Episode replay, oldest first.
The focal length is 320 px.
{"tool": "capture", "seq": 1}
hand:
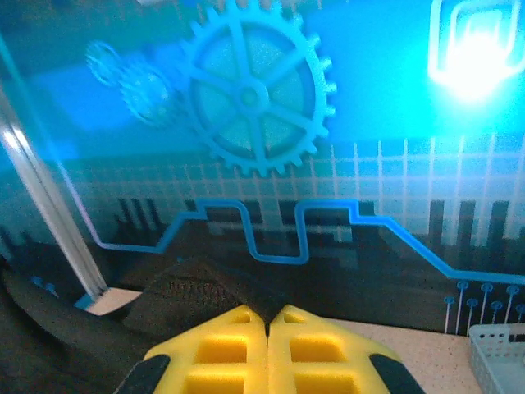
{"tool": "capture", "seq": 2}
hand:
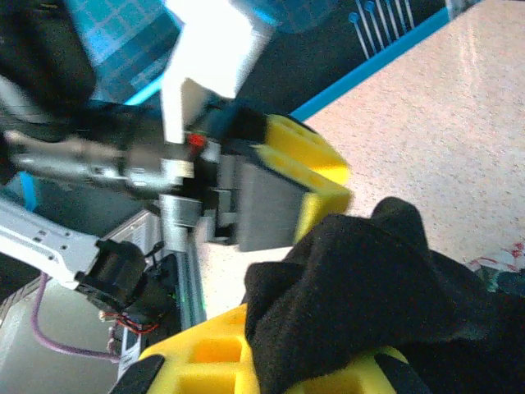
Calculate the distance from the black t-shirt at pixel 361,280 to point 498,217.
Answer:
about 13.8 inches
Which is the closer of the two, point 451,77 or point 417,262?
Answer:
point 417,262
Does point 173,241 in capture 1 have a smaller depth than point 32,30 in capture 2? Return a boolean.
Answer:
false
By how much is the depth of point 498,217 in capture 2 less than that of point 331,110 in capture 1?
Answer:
6.5 inches
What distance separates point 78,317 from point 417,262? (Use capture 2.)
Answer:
about 28.0 inches
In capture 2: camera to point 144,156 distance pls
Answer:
about 6.9 inches
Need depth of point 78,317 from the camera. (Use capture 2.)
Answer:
about 24.6 inches
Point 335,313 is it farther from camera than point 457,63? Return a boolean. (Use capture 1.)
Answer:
true
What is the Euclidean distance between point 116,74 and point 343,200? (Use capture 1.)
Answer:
about 19.0 inches
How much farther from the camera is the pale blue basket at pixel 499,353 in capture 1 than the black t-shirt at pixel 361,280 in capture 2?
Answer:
18.0 inches
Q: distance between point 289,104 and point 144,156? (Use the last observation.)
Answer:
about 22.8 inches
